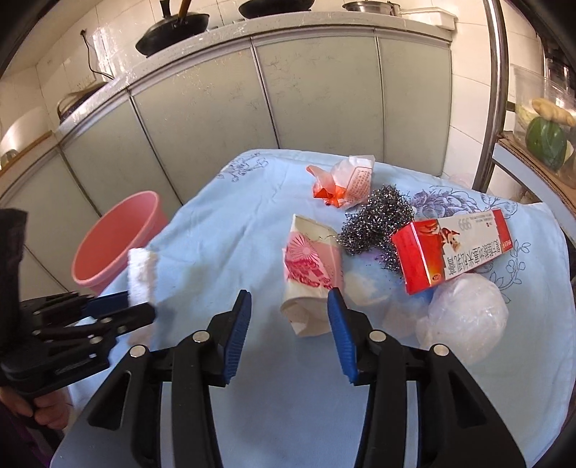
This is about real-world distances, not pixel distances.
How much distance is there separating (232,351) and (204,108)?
2.208 ft

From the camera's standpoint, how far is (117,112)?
455 mm

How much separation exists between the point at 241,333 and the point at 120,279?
0.216m

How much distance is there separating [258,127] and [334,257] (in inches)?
23.38

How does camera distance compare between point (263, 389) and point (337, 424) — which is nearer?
point (337, 424)

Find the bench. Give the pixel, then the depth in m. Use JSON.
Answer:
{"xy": [223, 234], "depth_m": 0.241}

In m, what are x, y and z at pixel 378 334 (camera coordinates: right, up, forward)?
(0.036, -0.038, 0.077)

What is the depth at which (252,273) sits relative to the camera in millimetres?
197

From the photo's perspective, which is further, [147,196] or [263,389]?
[147,196]

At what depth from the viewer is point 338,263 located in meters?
0.172

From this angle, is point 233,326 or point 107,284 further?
point 107,284

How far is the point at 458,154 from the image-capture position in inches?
28.59

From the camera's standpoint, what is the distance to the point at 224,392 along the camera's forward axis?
4.99 inches

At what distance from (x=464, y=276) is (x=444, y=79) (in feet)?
3.131

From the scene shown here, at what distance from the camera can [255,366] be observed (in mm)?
139

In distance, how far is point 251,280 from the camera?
192 mm

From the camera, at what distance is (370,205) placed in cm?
16.3

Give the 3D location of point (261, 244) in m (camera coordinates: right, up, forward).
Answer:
(-0.027, -0.007, 0.220)

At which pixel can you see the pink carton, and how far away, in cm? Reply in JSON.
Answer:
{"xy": [310, 274], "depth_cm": 15.1}
